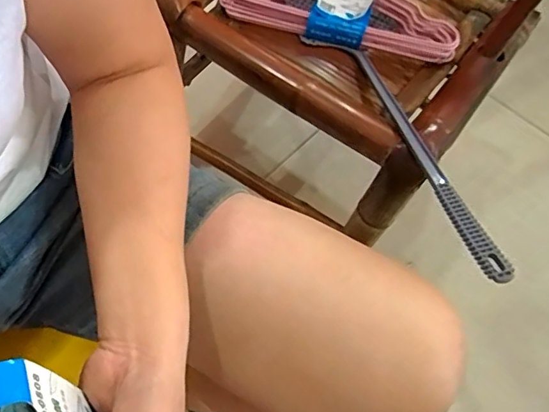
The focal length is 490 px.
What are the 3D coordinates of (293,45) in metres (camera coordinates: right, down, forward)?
(0.019, -0.206, 0.636)

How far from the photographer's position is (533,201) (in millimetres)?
1013

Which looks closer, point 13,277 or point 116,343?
point 116,343

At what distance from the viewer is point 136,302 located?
11.25 inches

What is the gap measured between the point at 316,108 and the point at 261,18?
0.151 m

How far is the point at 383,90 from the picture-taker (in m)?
0.598

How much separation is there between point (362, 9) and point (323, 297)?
0.414 meters

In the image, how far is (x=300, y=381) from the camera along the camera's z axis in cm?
34.2

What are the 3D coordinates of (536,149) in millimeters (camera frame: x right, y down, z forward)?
(492, -110, 1045)

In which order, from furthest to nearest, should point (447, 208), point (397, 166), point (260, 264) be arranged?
point (397, 166) → point (447, 208) → point (260, 264)

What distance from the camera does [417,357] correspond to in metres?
0.320

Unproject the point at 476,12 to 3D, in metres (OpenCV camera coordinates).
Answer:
(0.258, -0.256, 0.700)

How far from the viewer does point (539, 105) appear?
3.448 feet

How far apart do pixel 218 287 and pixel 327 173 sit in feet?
1.896

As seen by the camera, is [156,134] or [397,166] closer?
[156,134]

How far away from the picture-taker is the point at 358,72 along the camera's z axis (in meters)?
0.628

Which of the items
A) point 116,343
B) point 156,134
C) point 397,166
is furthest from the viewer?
point 397,166

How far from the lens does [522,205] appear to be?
3.302ft

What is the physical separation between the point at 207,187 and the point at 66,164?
12.2 cm

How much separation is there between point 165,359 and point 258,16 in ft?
1.604

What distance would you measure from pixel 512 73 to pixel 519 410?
2.060 ft

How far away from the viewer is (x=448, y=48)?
61.9 centimetres
